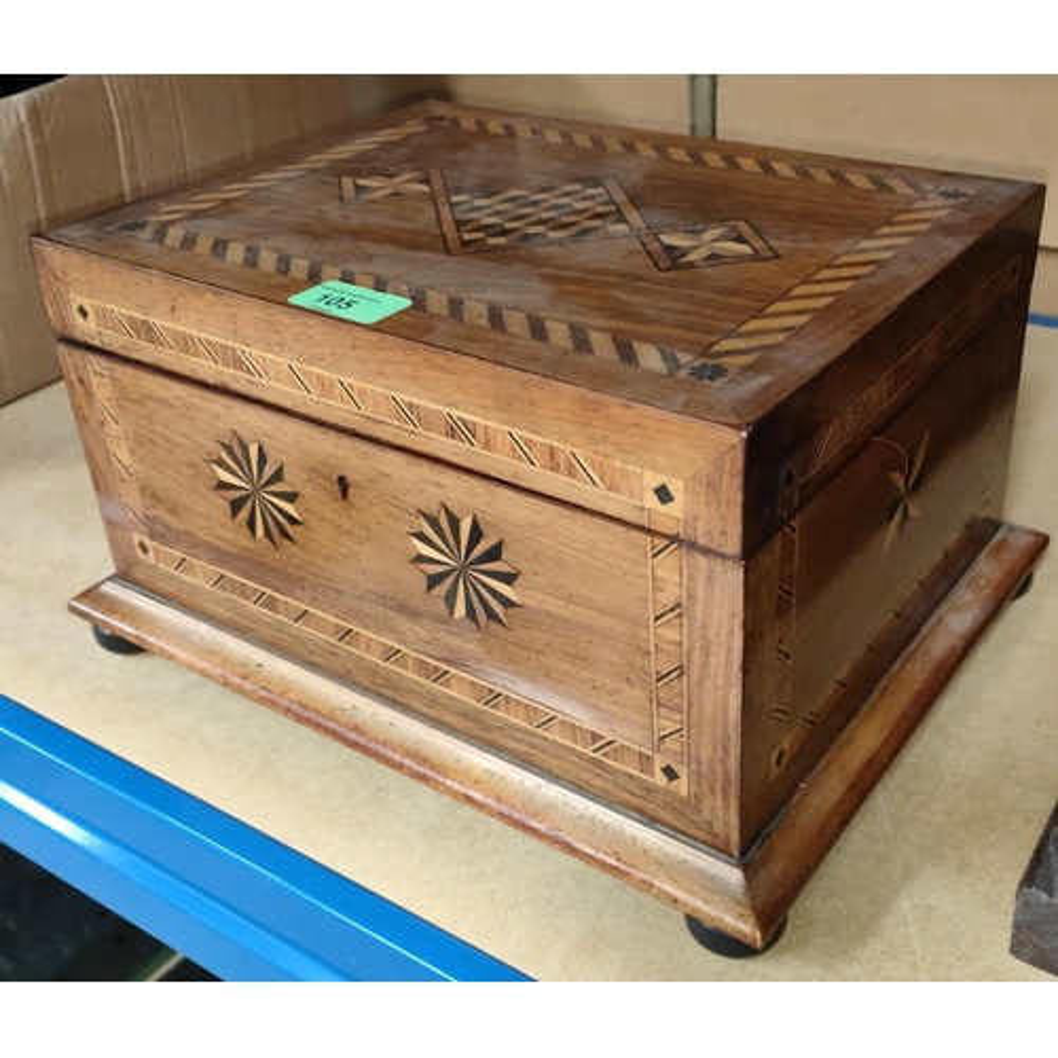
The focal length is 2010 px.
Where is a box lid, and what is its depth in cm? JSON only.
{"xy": [597, 274], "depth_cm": 63.8}
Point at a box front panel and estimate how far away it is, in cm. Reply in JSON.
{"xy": [409, 582], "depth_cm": 65.0}
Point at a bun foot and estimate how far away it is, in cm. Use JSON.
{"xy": [728, 942], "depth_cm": 61.7}
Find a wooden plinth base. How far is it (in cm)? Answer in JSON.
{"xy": [578, 813], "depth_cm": 63.5}
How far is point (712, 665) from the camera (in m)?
0.587
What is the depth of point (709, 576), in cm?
57.4
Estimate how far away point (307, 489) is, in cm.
66.1
